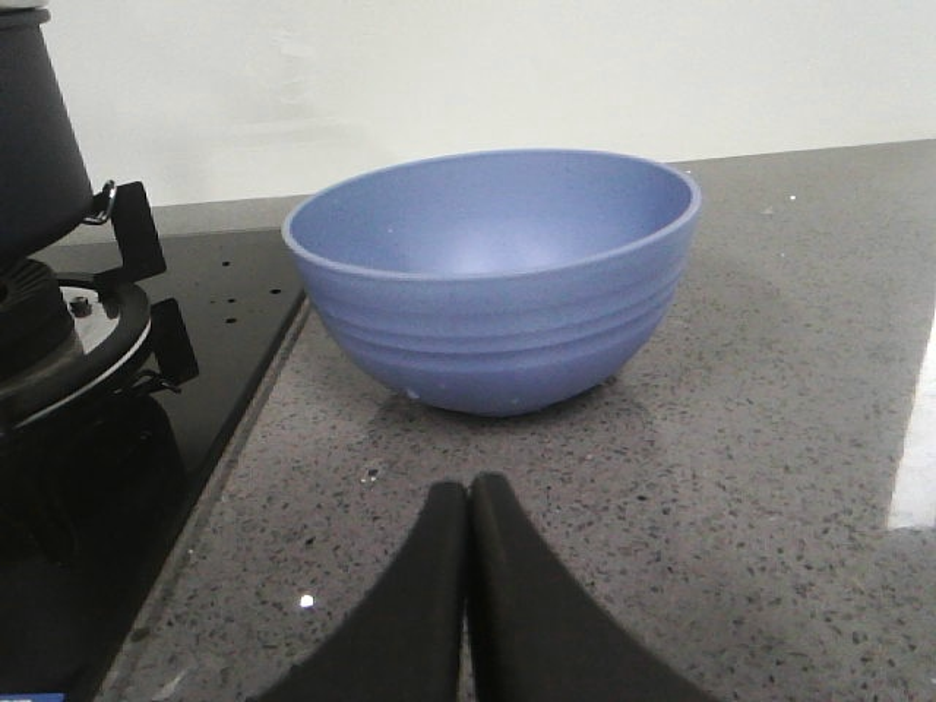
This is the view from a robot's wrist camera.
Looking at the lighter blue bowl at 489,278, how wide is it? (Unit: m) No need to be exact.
About 0.12 meters.
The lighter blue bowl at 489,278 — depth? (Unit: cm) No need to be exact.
About 20 centimeters.
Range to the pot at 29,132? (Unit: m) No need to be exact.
About 0.27 meters.
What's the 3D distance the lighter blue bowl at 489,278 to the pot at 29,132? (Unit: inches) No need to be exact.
About 8 inches.
